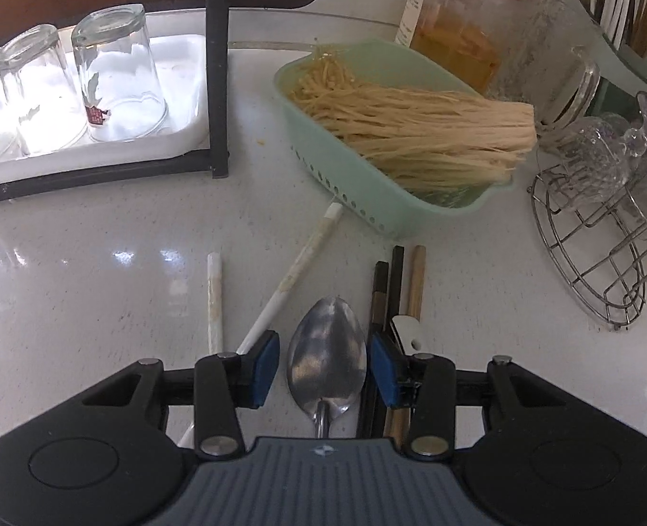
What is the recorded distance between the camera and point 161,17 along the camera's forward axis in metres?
0.247

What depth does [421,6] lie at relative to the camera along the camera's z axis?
0.725 ft

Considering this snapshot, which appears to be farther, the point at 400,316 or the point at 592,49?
the point at 592,49

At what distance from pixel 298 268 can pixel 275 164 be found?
8.0 centimetres

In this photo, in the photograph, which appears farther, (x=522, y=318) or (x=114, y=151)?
(x=522, y=318)

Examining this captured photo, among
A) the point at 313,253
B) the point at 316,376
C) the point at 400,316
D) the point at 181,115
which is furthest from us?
the point at 181,115

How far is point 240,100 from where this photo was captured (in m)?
0.263

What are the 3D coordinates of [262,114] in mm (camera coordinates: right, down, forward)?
(-47, -114, 258)

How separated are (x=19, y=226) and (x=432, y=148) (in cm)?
26.6

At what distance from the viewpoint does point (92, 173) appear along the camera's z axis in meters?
0.190

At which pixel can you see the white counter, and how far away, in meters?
[64,291], 0.166 meters

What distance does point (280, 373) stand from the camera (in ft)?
0.561

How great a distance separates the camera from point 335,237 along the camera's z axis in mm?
217

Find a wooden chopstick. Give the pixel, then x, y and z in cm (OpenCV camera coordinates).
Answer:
[417, 281], at (5.6, 1.1, 20.8)

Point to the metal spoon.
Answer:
[327, 339]

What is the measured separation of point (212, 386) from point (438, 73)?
0.832ft

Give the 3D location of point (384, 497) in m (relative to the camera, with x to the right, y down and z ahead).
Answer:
(0.010, 0.039, 0.049)

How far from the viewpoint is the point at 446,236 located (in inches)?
9.27

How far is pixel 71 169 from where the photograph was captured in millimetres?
186

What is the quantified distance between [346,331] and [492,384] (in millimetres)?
81
